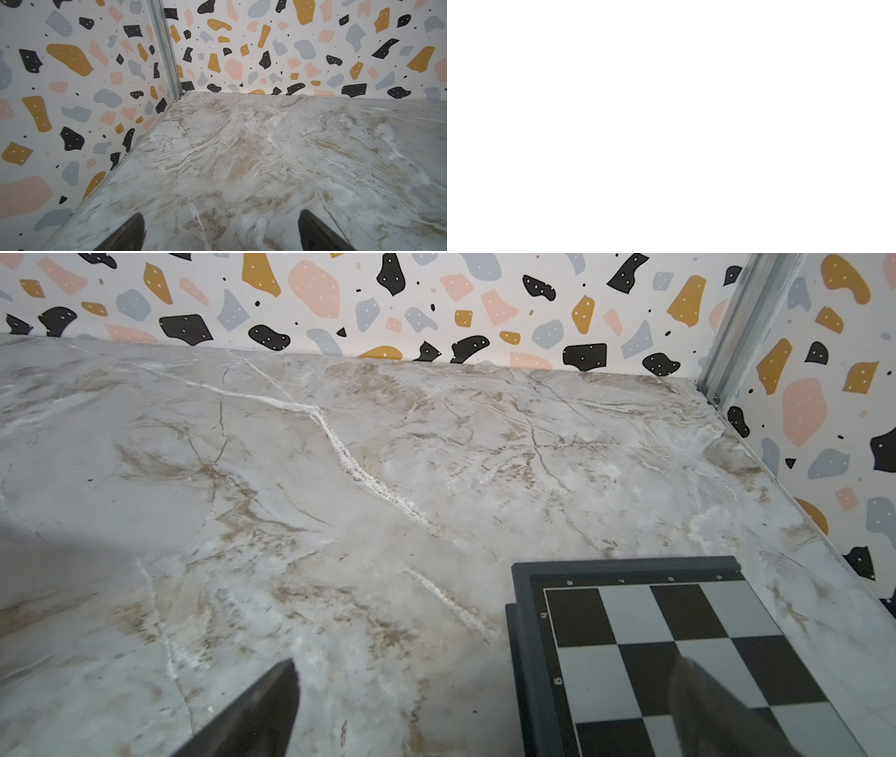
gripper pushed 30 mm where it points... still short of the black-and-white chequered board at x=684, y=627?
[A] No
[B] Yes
B
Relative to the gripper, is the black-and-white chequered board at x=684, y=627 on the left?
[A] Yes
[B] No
B
